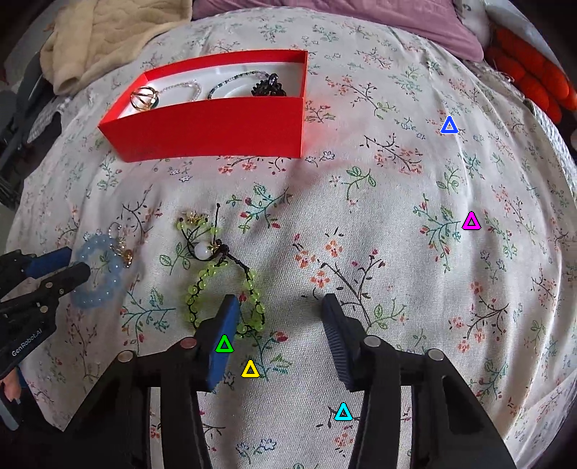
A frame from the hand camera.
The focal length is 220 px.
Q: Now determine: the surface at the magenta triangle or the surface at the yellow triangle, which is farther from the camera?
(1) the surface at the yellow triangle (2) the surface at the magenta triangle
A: 2
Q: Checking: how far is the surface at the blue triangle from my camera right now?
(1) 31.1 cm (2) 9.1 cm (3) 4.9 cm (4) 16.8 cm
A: 4
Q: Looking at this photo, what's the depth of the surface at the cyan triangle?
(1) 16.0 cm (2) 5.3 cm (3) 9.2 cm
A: 3
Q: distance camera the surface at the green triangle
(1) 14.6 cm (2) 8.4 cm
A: 2
